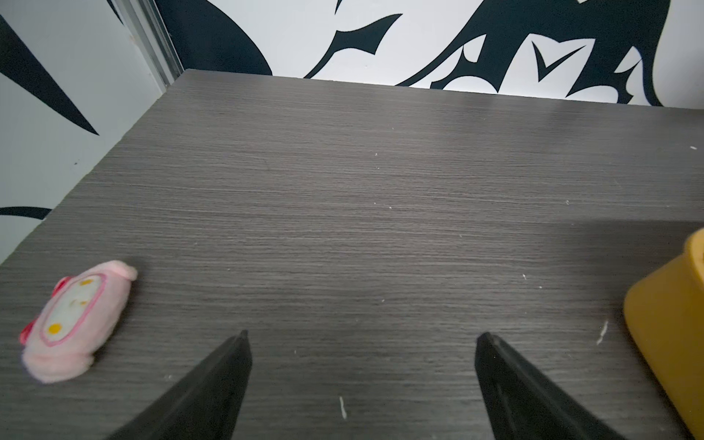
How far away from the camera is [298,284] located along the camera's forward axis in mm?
182

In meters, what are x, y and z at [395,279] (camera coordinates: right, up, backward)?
(0.030, -0.048, -0.189)

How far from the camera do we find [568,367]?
6.32 inches

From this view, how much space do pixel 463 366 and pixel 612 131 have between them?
43.2 cm

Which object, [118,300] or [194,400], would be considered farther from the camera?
[118,300]

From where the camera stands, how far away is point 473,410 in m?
0.142

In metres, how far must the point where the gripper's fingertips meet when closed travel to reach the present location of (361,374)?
0.068

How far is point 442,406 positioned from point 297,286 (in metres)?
0.114

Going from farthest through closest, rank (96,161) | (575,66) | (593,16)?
1. (575,66)
2. (593,16)
3. (96,161)

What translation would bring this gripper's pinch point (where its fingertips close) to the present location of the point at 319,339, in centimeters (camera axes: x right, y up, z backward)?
(-2.4, -2.6, -6.4)

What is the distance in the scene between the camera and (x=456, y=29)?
1.298ft

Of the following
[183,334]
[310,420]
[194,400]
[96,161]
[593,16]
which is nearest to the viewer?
[194,400]

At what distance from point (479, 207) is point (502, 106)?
239 mm

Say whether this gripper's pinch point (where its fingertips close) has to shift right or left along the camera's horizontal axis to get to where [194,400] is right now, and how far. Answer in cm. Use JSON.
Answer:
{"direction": "left", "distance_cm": 4.4}

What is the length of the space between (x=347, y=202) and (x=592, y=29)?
1.632 ft

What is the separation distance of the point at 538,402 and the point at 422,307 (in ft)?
0.376

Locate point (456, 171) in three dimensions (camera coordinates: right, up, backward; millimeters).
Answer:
(112, 44, -277)

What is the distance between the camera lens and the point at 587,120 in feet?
1.252

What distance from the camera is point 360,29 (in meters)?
0.393

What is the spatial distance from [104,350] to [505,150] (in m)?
0.404

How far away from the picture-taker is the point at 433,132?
0.325 meters

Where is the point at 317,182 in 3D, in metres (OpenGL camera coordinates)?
(-0.039, 0.029, -0.250)

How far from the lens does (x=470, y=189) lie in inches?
10.18

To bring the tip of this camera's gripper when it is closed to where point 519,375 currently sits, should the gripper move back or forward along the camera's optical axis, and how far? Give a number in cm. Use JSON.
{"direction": "back", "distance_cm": 2.4}

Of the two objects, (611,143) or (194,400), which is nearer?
(194,400)

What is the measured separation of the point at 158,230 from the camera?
0.203m

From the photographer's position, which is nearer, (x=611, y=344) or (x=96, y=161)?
(x=611, y=344)
